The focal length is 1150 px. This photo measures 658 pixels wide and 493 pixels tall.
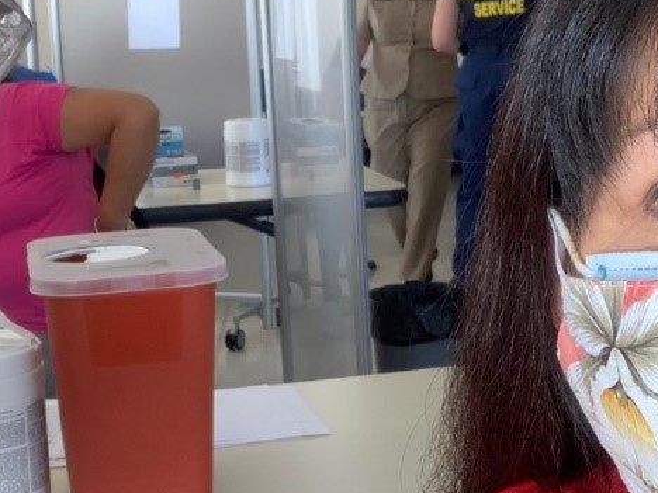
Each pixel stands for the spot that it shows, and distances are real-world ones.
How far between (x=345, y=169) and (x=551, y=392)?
5.65ft

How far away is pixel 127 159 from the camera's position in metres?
2.87

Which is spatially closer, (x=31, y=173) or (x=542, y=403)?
(x=542, y=403)

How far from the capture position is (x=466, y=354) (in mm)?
1083

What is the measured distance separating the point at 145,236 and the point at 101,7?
3063 millimetres

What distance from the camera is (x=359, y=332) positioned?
279cm

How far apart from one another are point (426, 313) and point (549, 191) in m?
1.85

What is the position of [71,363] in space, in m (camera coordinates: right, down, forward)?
(-0.29, 0.13, 1.27)

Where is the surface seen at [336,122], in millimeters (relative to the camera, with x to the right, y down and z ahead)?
(17, -296, 2758)

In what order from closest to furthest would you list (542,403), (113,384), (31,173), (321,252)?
(542,403)
(113,384)
(31,173)
(321,252)

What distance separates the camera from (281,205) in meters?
3.46

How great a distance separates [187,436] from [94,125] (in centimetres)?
151

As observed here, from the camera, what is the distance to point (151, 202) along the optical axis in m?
3.58

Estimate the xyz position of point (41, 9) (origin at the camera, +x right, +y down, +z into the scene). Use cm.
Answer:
(-217, -180, 861)

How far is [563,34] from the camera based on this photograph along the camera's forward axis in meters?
0.87

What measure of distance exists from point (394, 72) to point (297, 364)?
2.54 metres

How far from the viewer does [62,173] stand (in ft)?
8.64

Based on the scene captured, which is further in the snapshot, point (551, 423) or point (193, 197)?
point (193, 197)

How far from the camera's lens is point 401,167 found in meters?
5.93

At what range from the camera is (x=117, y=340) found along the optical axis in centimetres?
126

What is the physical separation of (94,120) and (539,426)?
184cm

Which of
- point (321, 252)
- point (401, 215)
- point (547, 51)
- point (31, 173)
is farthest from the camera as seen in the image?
point (401, 215)

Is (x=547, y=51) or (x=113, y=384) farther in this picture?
(x=113, y=384)
